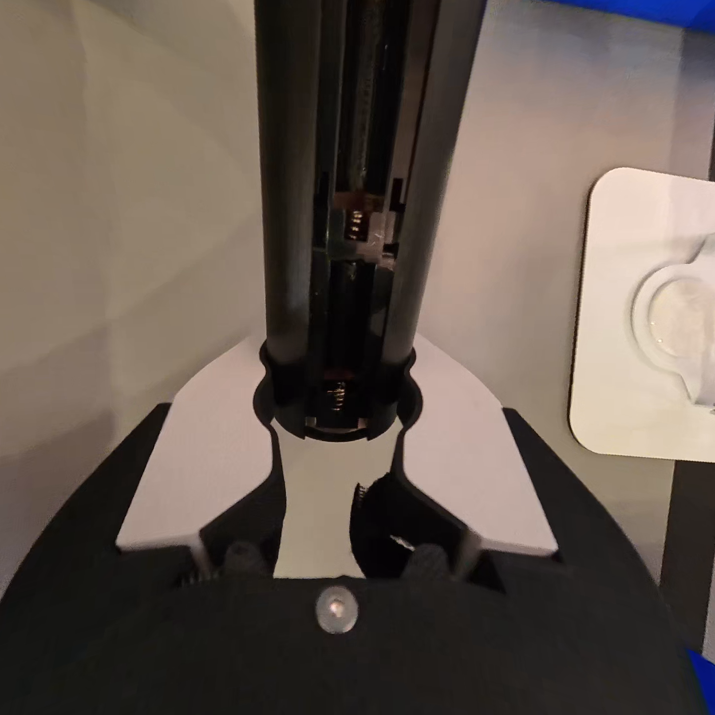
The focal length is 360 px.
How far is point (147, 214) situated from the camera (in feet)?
0.797

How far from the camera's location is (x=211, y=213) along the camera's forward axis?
250 millimetres

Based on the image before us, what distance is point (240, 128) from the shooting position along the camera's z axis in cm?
25.3

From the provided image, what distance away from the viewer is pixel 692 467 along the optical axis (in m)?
0.313

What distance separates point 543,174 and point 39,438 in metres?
0.418

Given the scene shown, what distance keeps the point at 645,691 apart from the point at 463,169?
11.87 inches

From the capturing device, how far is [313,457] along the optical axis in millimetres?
262

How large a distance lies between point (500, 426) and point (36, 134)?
335 millimetres

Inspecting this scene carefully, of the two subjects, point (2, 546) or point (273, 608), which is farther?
point (2, 546)

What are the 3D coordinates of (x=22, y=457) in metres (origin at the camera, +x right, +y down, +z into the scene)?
(-0.229, 0.068, 0.230)

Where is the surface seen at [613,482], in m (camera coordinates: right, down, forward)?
(0.205, 0.101, 0.302)

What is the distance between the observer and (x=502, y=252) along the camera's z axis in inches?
11.25

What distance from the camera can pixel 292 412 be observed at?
109 millimetres

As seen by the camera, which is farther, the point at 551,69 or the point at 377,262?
the point at 551,69

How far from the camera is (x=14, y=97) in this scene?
0.228 m

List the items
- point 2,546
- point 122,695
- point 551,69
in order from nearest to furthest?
point 122,695
point 2,546
point 551,69

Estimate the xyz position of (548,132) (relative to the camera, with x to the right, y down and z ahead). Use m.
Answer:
(0.148, -0.177, 0.292)

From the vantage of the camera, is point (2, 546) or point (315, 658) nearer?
point (315, 658)

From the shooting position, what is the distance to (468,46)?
7.0 cm

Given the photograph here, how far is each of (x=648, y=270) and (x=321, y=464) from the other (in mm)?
302

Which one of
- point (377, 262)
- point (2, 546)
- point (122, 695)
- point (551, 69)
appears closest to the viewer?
point (122, 695)

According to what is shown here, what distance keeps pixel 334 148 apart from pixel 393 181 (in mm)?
15

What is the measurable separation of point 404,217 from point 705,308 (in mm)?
339
